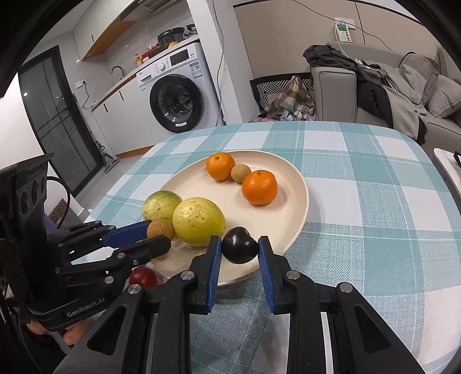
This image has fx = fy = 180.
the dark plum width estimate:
2.2 centimetres.
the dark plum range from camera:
11.0 centimetres.
